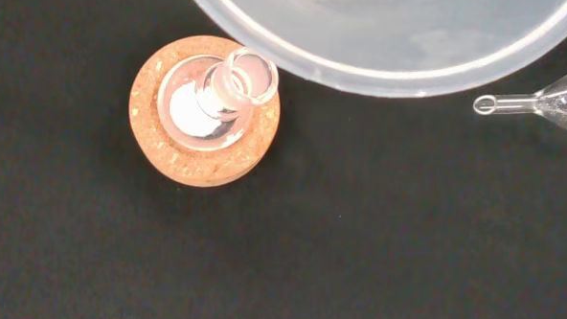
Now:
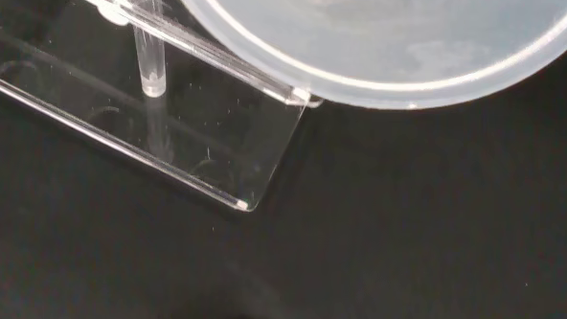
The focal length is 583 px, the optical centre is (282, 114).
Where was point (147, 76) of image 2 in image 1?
out of view
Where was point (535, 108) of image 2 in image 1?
out of view
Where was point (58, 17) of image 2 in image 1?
out of view
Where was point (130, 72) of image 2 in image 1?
out of view
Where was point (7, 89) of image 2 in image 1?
out of view
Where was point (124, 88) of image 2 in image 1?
out of view
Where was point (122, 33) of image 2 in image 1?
out of view
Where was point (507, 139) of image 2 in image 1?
out of view
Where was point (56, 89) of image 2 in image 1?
out of view
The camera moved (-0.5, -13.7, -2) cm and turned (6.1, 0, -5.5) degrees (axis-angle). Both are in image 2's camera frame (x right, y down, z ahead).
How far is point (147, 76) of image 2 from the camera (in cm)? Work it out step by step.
Match in image 1: out of view, so can't triangulate
Depth ≈ 36.5 cm
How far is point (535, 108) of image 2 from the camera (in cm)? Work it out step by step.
Match in image 1: out of view, so can't triangulate
Depth ≈ 45.2 cm
